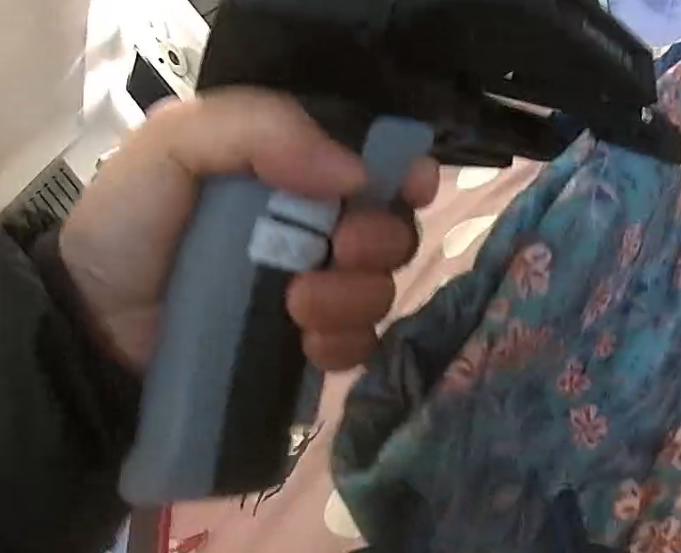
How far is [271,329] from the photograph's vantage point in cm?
12.6

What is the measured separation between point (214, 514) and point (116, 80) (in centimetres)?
446.9

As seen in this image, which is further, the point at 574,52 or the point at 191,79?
the point at 191,79

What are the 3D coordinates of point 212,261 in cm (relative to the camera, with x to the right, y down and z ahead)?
(-2.9, -0.4, 12.1)

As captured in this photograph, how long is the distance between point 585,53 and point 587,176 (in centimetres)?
7.9

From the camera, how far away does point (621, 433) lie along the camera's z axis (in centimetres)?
17.2

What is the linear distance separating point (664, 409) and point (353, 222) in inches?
5.42

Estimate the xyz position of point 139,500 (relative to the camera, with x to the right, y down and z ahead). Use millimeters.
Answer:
(-50, 49, 115)

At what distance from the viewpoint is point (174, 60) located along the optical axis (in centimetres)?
332.4

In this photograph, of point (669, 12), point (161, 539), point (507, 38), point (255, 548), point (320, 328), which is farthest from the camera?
point (669, 12)

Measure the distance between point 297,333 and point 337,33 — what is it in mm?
68

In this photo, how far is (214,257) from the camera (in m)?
0.121

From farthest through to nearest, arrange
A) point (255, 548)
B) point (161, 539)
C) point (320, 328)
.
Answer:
point (161, 539) → point (255, 548) → point (320, 328)

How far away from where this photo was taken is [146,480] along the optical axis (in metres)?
0.115

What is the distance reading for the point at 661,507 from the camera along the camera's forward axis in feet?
0.471

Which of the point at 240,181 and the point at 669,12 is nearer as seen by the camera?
the point at 240,181

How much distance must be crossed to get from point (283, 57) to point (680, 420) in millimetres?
174

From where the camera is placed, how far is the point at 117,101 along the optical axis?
4223 mm

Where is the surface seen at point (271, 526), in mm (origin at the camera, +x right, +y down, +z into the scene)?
(-55, 170, 352)

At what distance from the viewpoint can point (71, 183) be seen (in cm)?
426.5

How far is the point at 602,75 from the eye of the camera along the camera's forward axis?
0.376ft

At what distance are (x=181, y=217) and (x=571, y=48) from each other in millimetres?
95

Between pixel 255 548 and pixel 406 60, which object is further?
pixel 255 548
